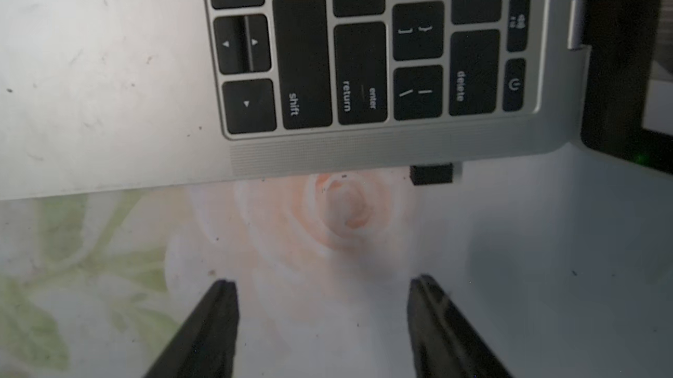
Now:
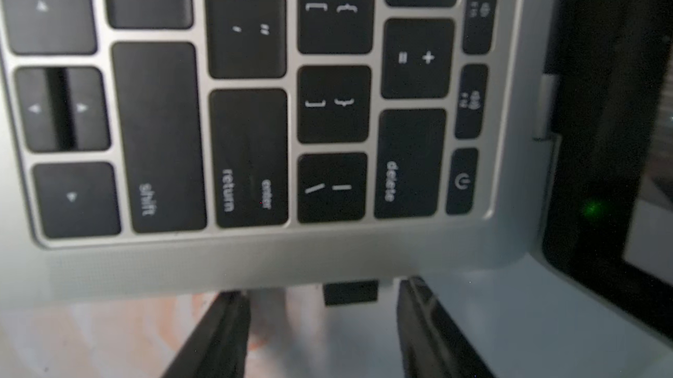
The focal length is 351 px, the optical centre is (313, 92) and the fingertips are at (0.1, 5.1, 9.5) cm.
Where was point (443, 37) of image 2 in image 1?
out of view
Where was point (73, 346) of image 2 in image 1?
[235, 221]
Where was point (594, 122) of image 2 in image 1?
[614, 27]
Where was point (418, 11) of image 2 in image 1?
out of view
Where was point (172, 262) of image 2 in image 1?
[310, 149]
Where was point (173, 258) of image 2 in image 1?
[310, 147]
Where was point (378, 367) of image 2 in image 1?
[454, 237]
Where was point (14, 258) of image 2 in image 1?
[211, 147]
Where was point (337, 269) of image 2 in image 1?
[423, 154]
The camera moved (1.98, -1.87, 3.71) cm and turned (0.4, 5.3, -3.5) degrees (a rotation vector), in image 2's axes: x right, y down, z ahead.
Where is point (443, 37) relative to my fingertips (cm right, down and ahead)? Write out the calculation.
In image 1: out of view, so can't triangulate
Estimated depth: about 7.9 cm
Right of the camera = (x - centre x) * depth / focal length = (443 - 313) * 7.9 / 351 = 2.9 cm
Down from the camera = (y - centre y) * depth / focal length = (37 - 92) * 7.9 / 351 = -1.2 cm
Offset = (right, down, depth) - fingertips = (2.9, -1.2, 7.9) - (0.1, 5.1, 9.5) = (2.8, -6.3, -1.6) cm
Is that point where the fingertips would close? no
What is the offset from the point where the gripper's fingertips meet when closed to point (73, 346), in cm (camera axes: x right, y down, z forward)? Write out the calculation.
In image 1: (235, 221)
Lens distortion: small
Without the rotation = (235, 221) rotated by (-0.4, -5.3, 3.5) degrees = (192, 221)
Shift in y = 221 - 346 = -125 px
Pixels from centre = 221 - 92 = 129 px
Depth = (focal length * move down - pixels from centre * move ahead) / shift = (351 * (-1.87) - 129 * 3.71) / (-125) = (-656.37 - 478.59) / (-125) = -1134.96 / (-125) = 9.1 cm
Right of the camera: about -6.3 cm
Down from the camera: about 6.2 cm
Offset = (right, down, depth) - fingertips = (-6.3, 6.2, 9.1) - (0.1, 5.1, 9.5) = (-6.4, 1.1, -0.4) cm
Is that point where the fingertips would close? no
